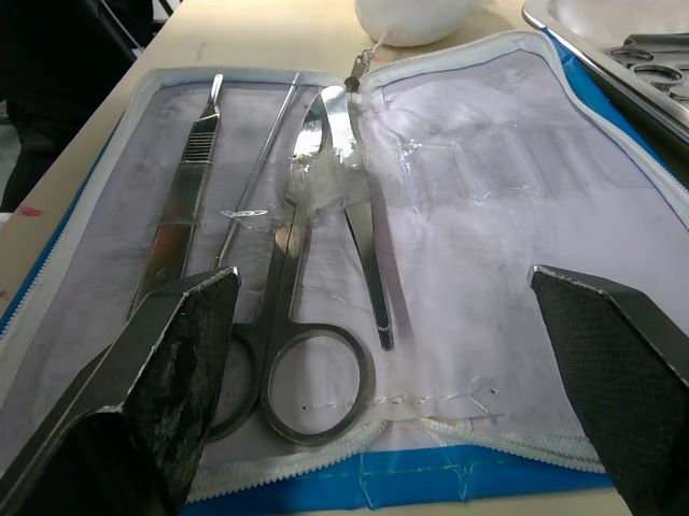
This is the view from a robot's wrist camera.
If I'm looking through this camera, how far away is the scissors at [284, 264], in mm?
109 mm

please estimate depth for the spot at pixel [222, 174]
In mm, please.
136 mm

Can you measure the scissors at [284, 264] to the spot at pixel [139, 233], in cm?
4.6 cm

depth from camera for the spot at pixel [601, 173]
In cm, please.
11.9 cm

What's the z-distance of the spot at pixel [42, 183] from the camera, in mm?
146 mm

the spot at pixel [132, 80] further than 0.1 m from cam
yes

